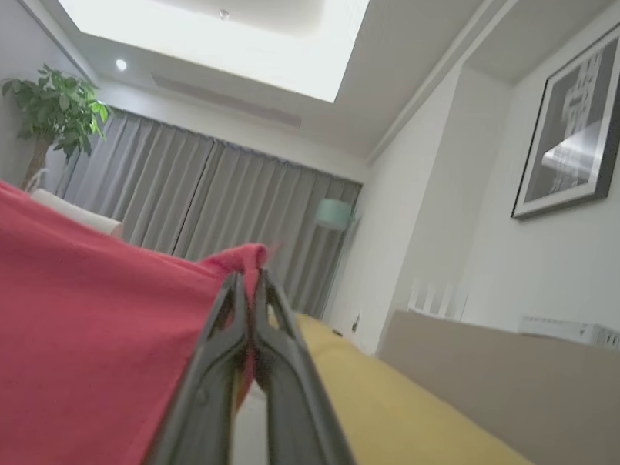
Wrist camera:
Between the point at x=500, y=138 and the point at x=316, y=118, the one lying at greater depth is the point at x=316, y=118.
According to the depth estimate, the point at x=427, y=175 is 2.04 metres from the camera.
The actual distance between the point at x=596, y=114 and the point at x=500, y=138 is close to 0.70 metres.
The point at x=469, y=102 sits 2.08 metres from the camera.
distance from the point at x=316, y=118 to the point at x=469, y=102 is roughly 1.77 metres
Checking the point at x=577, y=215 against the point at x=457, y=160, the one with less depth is the point at x=577, y=215.
